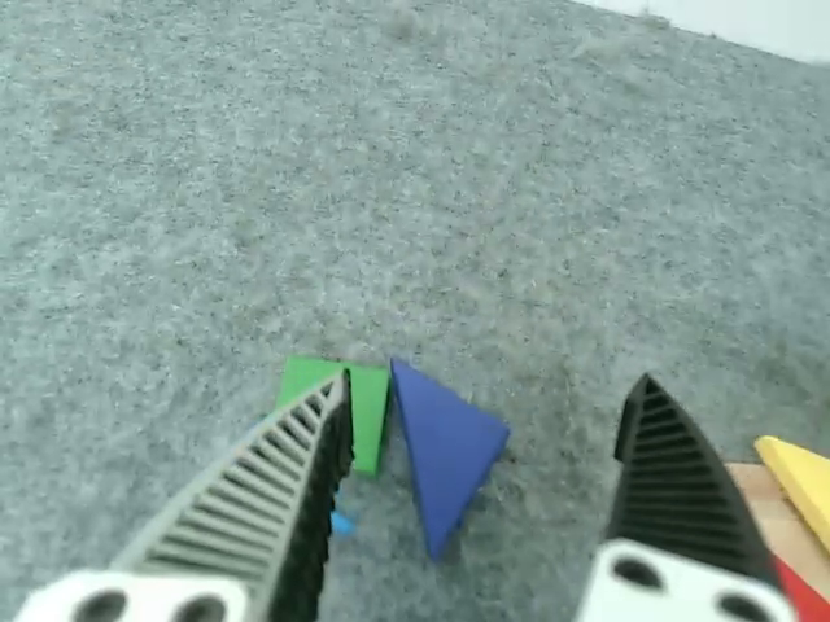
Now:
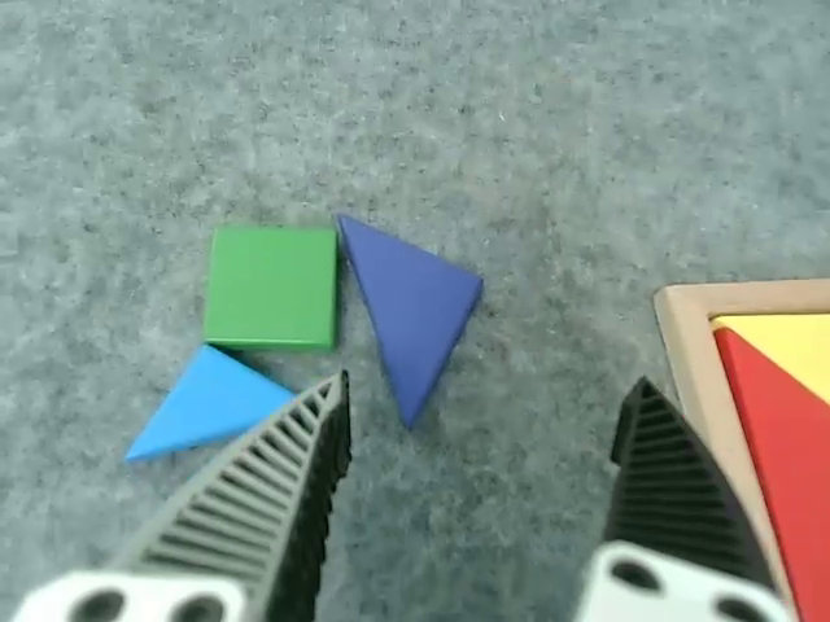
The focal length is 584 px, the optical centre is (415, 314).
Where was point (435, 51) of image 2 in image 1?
[482, 220]
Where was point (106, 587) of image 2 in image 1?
on the gripper
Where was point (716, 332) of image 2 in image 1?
hidden
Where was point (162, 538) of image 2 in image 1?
on the gripper
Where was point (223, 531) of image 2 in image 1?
on the gripper
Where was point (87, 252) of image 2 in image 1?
[177, 363]
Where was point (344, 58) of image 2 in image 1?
[406, 218]
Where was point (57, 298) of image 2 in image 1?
[146, 401]
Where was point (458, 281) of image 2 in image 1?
[487, 426]
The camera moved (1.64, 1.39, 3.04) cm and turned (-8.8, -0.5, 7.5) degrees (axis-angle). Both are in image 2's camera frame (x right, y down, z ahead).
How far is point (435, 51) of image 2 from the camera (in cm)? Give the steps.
Match in image 1: (482, 220)
Lens distortion: small
Without the rotation = (482, 220) rotated by (8.8, 0.5, -7.5) degrees = (470, 116)
Shift in y = 116 − 51 = 65 px
Pixels from centre = 116 − 314 = -198 px
Depth = (focal length × move down − pixels from centre × move ahead) / shift = (584 × 1.39 − (-198) × 3.04) / 65 = (811.76 − (-601.92)) / 65 = 1413.68 / 65 = 21.7 cm
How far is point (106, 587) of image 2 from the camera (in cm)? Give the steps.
Match in image 1: it moves with the camera, so can't triangulate
Depth ≈ 7.1 cm
